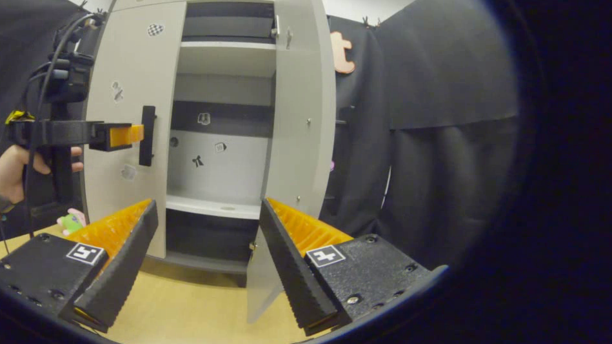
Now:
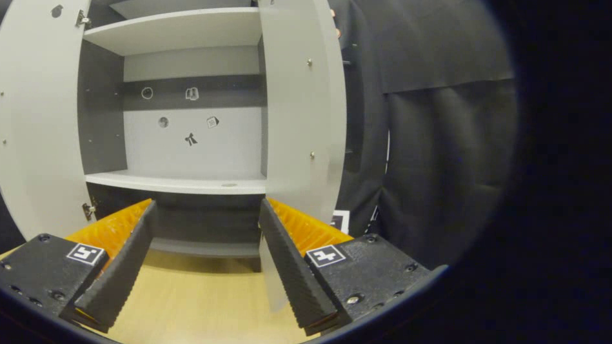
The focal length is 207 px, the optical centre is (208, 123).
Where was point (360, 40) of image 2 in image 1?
[374, 74]
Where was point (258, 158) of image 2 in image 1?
[258, 185]
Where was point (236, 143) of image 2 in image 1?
[240, 169]
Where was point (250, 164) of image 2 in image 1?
[250, 191]
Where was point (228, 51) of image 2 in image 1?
[243, 81]
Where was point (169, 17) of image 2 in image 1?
[191, 47]
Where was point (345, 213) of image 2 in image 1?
hidden
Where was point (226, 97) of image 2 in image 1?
[236, 125]
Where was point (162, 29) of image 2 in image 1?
[183, 56]
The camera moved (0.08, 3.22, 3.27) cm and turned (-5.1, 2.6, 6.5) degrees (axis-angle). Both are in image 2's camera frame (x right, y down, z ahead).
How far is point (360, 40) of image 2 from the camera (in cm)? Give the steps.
In image 1: (374, 74)
Lens distortion: too large to triangulate
Estimated depth ≈ 79.6 cm
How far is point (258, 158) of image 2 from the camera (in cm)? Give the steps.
In image 1: (258, 185)
Lens distortion: too large to triangulate
Estimated depth ≈ 67.0 cm
